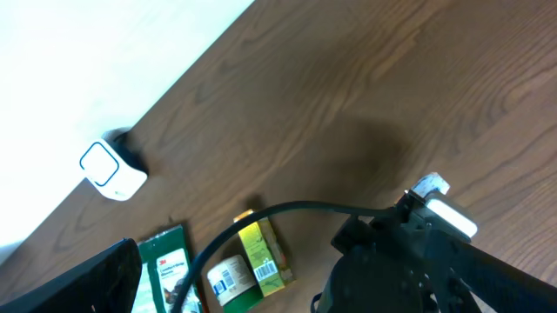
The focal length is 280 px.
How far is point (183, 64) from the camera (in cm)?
66.0
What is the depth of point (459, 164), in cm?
41.8
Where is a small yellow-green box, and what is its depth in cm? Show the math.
Location: (265, 256)
Edges: (251, 224), (280, 289)
Size in the image = √((280 - 251)² + (289 - 224)²) = 71 px
Real size ≈ 10.7 cm
Distance = focal length × real size / size in the image = 280 × 10.7 / 71 = 42.2 cm
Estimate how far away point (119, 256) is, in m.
0.084
